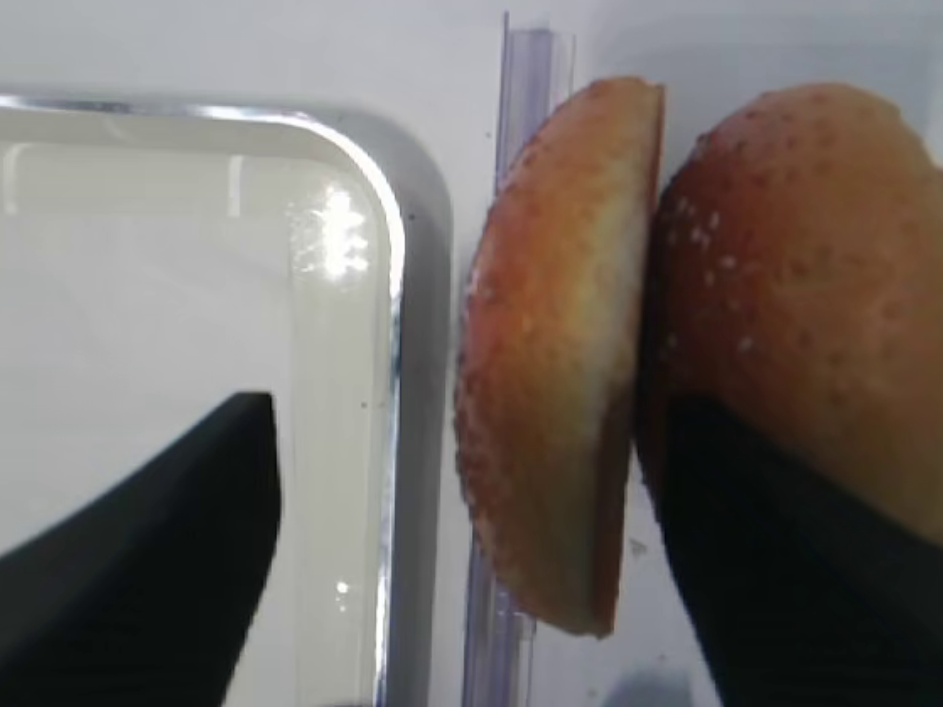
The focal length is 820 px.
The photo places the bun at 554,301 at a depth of 105 mm.
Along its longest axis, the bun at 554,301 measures 78 mm.
